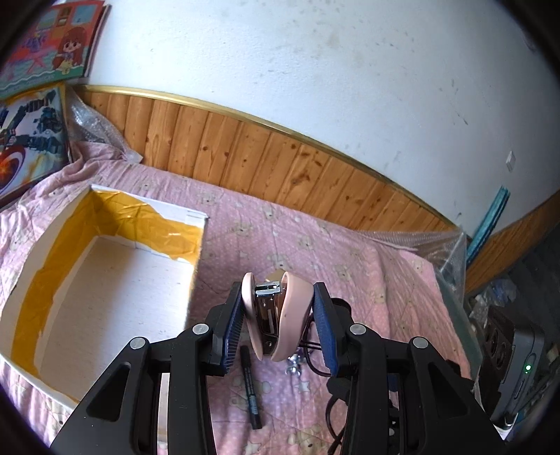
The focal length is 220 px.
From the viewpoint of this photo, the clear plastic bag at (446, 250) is 79 centimeters away.
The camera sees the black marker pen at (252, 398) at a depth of 23 centimeters.
